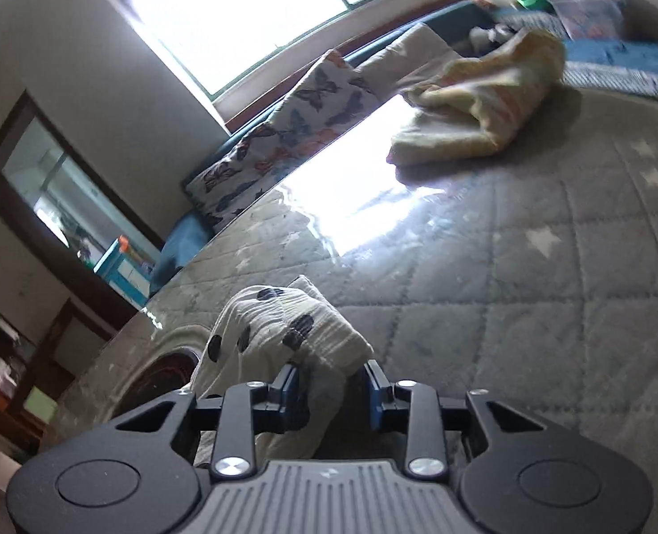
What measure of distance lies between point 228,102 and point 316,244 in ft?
7.50

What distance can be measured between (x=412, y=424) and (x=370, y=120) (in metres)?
0.51

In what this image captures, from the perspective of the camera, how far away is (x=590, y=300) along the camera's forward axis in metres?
0.12

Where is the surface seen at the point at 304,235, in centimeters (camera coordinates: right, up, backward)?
(-2.4, 3.1, -33.0)

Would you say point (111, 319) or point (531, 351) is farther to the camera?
point (111, 319)

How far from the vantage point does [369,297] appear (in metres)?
0.21

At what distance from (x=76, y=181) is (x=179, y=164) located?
2.70 meters

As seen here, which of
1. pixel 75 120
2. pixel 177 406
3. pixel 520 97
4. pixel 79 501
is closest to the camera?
pixel 79 501

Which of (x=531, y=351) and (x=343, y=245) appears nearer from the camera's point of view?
(x=531, y=351)

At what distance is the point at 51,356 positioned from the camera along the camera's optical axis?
151.5cm

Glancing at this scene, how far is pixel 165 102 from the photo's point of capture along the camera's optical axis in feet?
5.17

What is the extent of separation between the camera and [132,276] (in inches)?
116.69

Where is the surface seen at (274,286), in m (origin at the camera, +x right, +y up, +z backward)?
(-0.048, -0.017, -0.294)

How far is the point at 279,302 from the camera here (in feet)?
0.56

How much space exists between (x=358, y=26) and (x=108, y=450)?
2744 mm

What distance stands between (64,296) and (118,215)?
2118 millimetres

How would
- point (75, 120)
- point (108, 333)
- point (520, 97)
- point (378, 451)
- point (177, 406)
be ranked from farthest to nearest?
point (108, 333) → point (75, 120) → point (520, 97) → point (378, 451) → point (177, 406)

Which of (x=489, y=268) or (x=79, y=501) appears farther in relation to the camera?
(x=489, y=268)

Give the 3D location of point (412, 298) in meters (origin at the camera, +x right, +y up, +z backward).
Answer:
(0.049, -0.018, -0.188)

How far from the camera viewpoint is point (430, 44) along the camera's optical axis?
1.46 metres

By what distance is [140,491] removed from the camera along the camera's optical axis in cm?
4.2

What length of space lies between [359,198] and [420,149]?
0.08m

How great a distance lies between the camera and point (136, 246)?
11.525 ft
